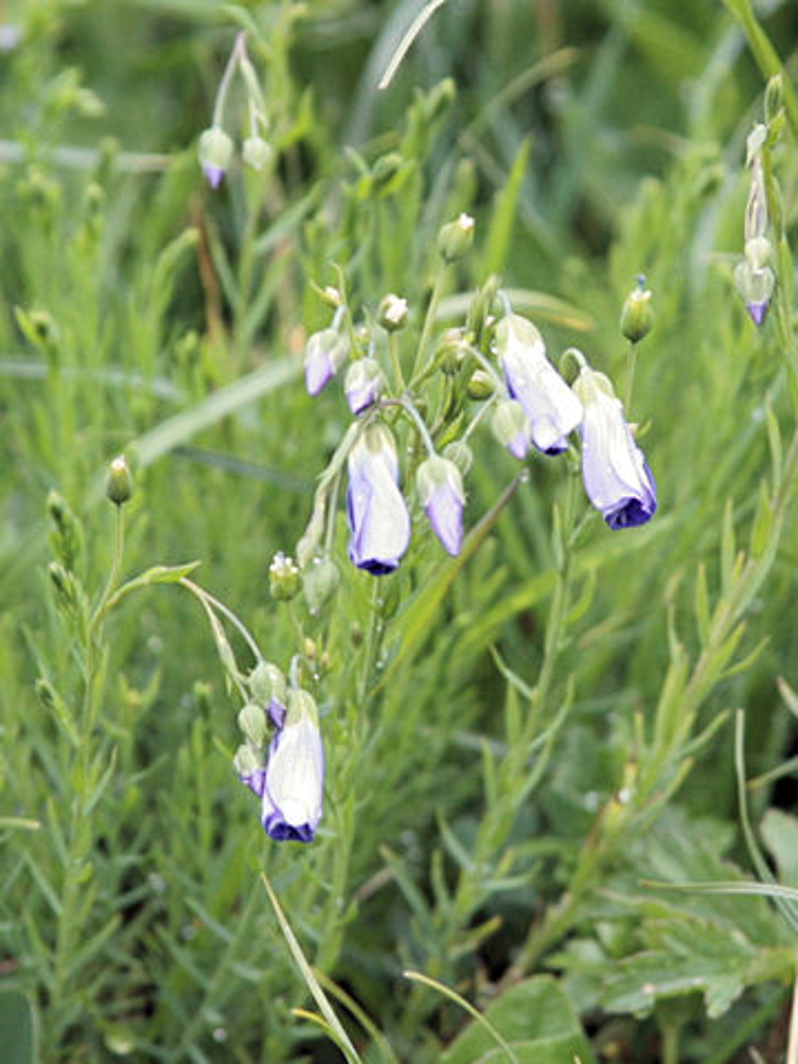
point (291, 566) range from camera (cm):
30
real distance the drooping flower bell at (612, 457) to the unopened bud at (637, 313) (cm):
3
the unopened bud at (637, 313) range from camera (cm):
31
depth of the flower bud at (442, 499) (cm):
28
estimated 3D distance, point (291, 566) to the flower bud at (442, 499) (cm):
3
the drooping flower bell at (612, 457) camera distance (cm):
29
